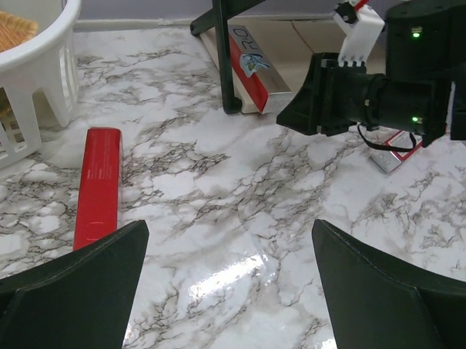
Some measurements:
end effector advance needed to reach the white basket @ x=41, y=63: 20 cm
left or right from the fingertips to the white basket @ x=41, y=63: Left
